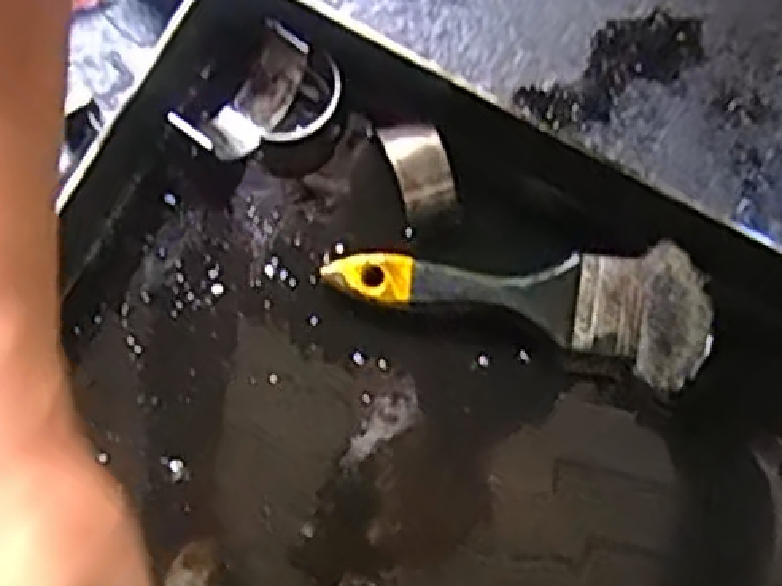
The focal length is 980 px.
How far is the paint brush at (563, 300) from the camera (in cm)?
45.3
